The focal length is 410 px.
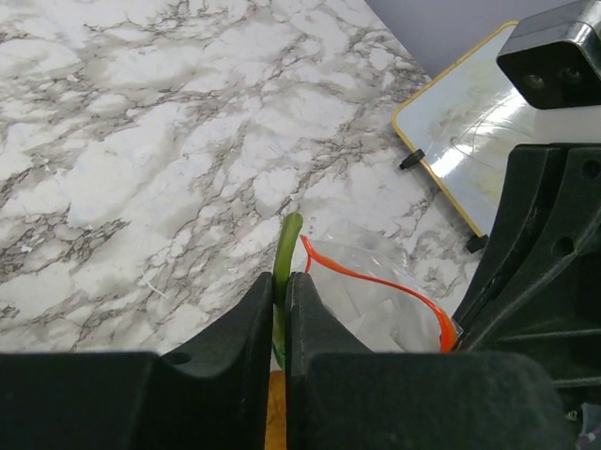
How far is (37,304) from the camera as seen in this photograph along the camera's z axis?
356 mm

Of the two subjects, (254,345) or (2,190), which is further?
(2,190)

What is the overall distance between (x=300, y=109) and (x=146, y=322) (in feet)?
1.12

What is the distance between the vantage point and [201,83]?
1.701ft

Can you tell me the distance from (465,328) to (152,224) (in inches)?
13.31

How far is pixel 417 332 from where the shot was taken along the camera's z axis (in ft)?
0.58

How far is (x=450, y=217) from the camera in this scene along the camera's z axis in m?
0.58

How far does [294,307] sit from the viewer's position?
0.11 metres

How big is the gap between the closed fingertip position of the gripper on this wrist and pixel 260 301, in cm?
4.0

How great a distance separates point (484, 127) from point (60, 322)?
54.6 centimetres

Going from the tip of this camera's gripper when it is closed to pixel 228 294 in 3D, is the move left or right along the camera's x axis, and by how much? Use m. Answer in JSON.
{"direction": "left", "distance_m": 0.068}

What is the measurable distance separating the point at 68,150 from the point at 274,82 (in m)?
0.28

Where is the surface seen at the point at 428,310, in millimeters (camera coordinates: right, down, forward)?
(56, 37, 176)

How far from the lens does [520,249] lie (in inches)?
7.09

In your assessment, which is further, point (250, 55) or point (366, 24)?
point (366, 24)

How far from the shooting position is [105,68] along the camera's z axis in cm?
47.7

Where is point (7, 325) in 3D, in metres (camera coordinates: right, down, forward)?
(-0.248, 0.086, 0.342)

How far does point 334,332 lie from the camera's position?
8.9cm

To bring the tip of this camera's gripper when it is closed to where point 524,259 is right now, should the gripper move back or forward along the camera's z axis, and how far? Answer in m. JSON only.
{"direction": "forward", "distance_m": 0.031}

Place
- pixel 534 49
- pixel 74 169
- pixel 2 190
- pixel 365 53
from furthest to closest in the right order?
pixel 365 53
pixel 74 169
pixel 2 190
pixel 534 49

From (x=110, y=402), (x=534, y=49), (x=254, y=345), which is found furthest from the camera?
(x=534, y=49)

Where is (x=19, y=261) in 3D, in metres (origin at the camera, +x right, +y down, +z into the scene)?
(-0.254, 0.033, 0.364)

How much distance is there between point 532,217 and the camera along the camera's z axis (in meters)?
0.18

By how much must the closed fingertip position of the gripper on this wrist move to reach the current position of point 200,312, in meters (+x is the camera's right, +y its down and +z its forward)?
(-0.093, 0.067, 0.255)

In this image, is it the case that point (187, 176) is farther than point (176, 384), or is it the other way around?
point (187, 176)

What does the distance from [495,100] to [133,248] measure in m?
0.49

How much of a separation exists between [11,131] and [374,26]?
1.864 feet
